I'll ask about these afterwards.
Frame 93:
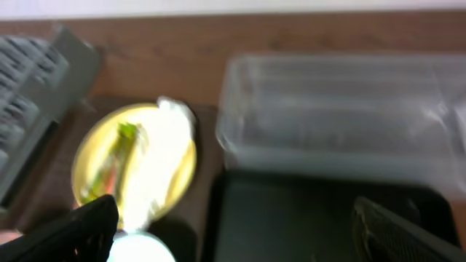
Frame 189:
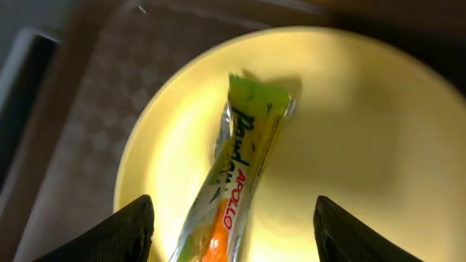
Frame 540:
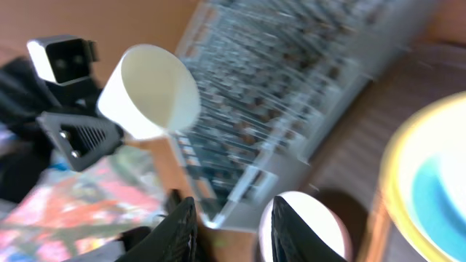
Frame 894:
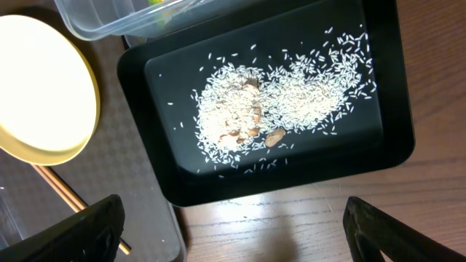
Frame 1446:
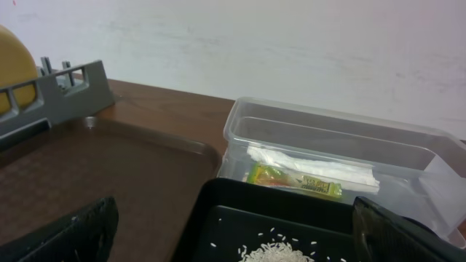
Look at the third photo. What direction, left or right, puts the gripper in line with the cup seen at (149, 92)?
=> Left.
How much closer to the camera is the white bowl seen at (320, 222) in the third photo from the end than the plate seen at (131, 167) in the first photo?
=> 6.8 cm.
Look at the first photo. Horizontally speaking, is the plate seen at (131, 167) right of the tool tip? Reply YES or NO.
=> NO.
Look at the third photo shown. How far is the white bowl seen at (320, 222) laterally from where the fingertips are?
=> Right: 10.8 cm.
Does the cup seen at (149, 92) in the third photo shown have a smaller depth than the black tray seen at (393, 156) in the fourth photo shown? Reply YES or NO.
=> YES.
